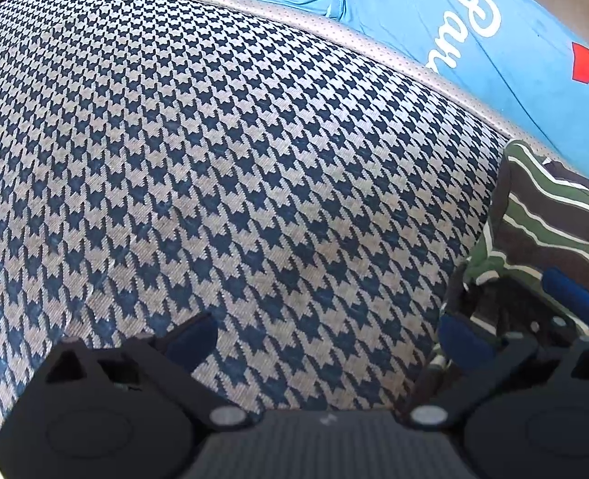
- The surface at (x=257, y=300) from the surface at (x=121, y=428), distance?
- 147 mm
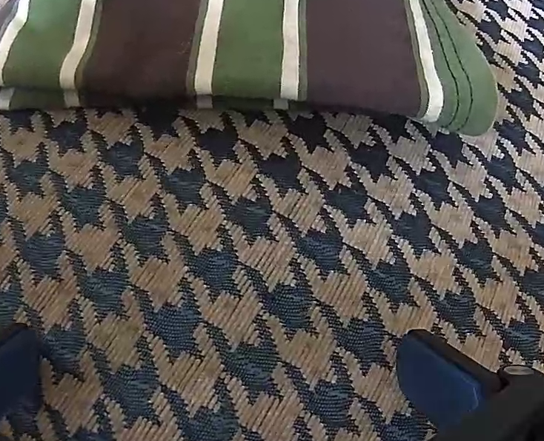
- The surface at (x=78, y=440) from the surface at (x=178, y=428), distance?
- 29 mm
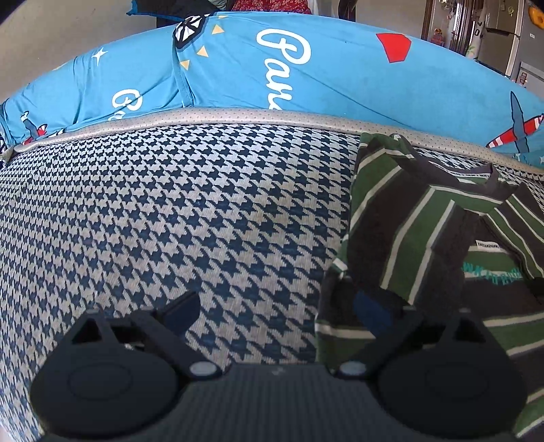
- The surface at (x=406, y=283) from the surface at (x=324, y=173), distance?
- 152 mm
